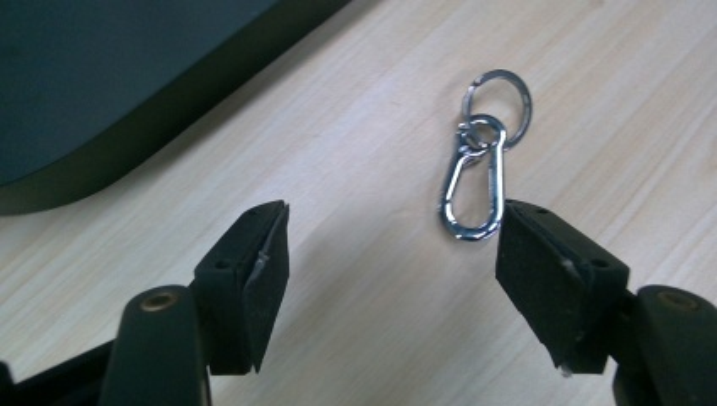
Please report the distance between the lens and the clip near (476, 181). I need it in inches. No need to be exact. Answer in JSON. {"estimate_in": 6}
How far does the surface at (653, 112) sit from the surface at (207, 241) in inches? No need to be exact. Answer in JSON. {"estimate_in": 7}
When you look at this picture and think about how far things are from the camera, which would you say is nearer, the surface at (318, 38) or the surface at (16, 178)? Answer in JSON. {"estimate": "surface at (16, 178)"}
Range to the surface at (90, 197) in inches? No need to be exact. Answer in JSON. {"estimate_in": 5}
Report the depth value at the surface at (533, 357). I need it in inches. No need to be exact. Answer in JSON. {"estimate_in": 5}
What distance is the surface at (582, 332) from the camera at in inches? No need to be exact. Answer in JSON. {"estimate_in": 3}
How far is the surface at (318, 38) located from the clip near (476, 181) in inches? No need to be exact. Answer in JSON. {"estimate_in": 3}
